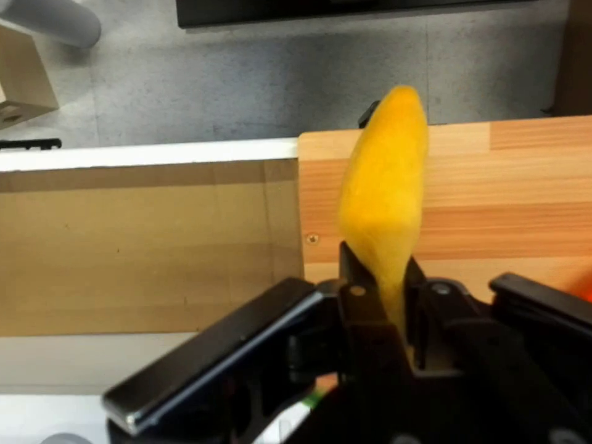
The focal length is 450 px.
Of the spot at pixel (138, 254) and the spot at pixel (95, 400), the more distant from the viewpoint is the spot at pixel (138, 254).
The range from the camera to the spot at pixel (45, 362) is 36.3 cm.
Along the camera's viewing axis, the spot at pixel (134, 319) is 40.4 cm out.
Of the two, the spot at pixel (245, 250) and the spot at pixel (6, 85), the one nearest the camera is the spot at pixel (245, 250).
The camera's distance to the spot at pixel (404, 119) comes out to 16.9 cm.
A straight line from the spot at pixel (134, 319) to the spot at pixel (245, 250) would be 12.1 cm long.
